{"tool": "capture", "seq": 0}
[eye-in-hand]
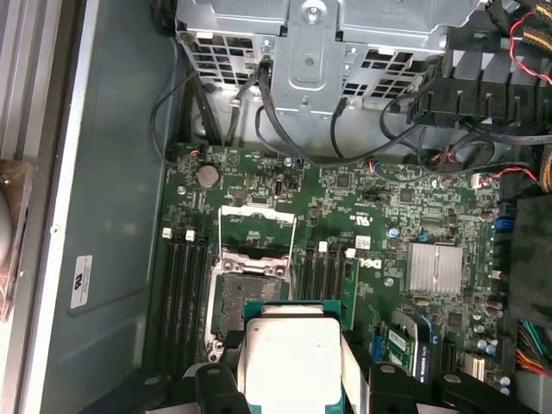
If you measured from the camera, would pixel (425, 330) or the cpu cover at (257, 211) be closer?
Pixel (425, 330).

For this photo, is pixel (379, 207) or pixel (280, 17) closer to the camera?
Closer: pixel (280, 17)

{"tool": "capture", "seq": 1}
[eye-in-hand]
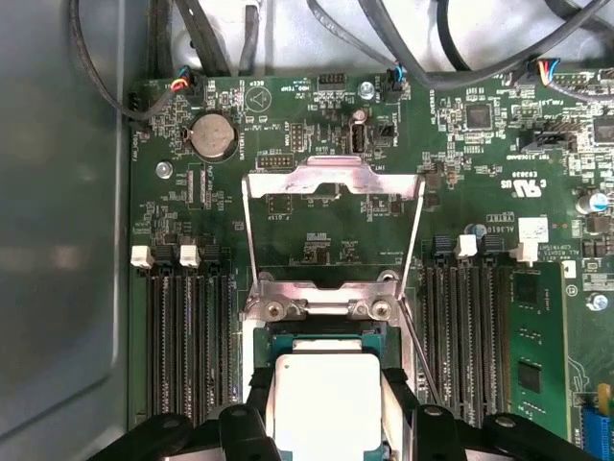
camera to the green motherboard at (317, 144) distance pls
I'd estimate 17.6 centimetres.

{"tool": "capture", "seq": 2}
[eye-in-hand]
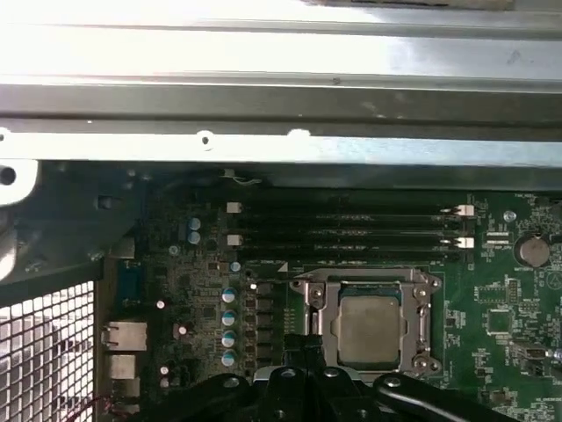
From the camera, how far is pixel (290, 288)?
23.3 centimetres.

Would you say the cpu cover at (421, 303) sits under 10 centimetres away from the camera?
No.

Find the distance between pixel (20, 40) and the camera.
Around 25.6 centimetres.

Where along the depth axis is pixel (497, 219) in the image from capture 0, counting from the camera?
Estimated at 30.5 centimetres.

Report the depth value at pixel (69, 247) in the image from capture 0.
Its depth is about 18.5 centimetres.

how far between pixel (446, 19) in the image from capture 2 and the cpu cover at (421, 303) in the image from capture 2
I get 21.3 centimetres.

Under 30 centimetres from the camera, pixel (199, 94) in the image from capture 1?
Yes.

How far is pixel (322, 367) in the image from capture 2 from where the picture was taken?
The camera is 12.1 centimetres from pixel (322, 367) in the image from capture 2.

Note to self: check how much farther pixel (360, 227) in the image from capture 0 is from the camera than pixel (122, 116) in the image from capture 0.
Estimated 8.3 centimetres.

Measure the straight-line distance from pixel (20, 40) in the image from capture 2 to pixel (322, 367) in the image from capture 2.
30.8 centimetres

